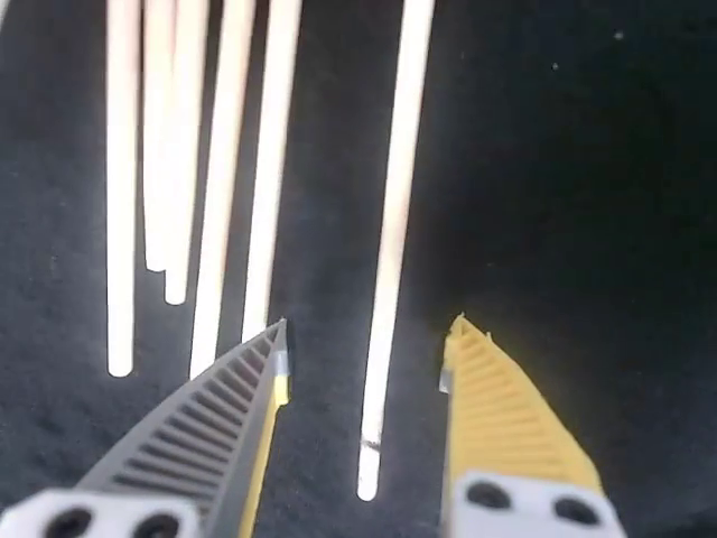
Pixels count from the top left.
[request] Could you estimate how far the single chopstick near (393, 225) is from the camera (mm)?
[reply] 128 mm
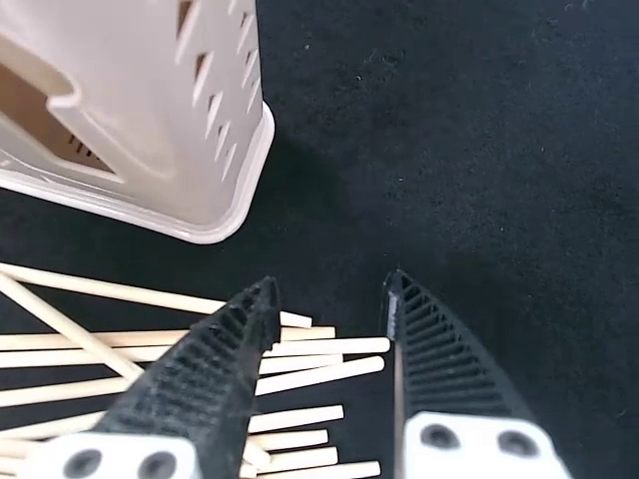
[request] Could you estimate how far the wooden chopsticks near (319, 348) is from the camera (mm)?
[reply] 180 mm
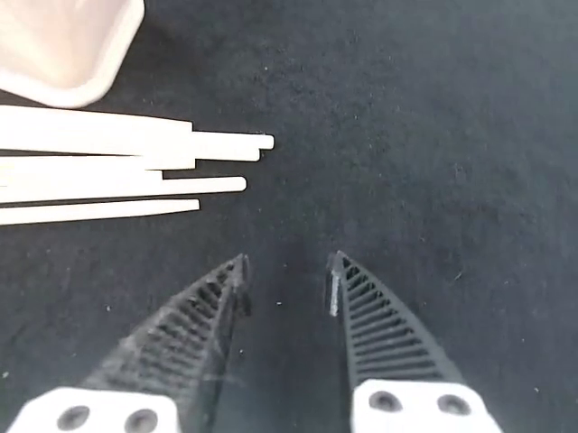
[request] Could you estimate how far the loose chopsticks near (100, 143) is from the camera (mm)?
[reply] 167 mm
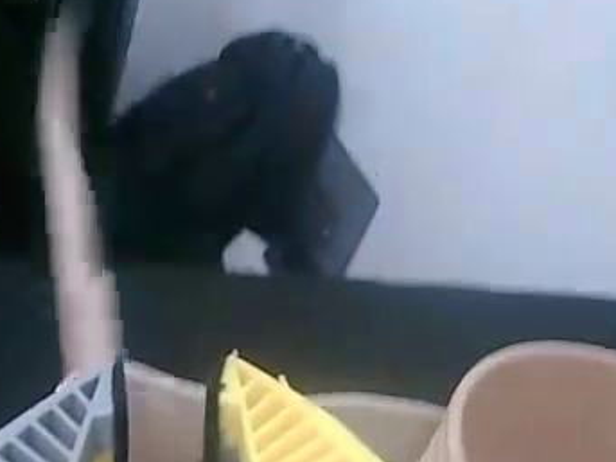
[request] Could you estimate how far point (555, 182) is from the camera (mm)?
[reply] 663 mm
